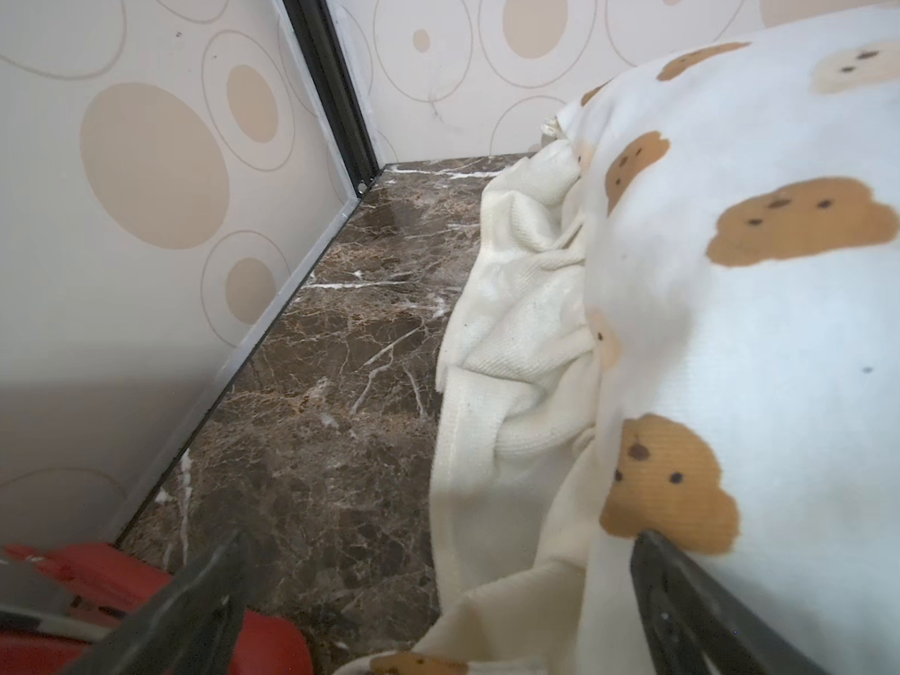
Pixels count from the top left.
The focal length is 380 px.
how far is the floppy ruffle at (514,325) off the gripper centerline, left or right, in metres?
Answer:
0.038 metres right
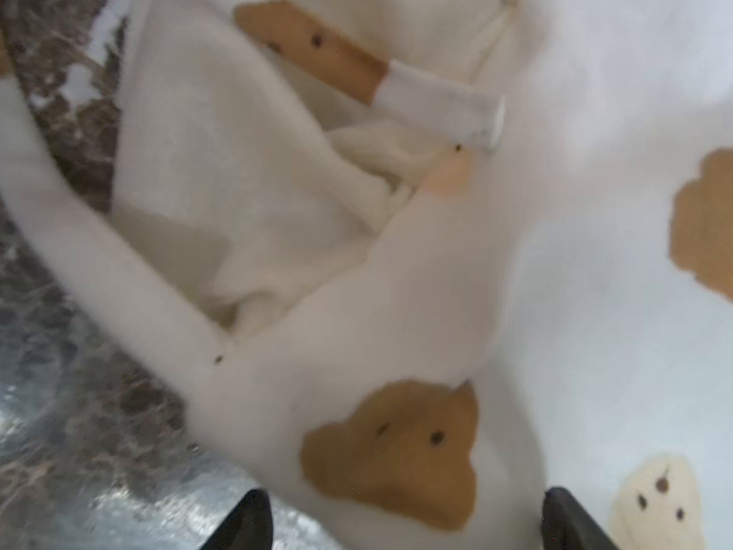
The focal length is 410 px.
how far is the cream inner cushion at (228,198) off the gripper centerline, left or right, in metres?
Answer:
0.041 metres left
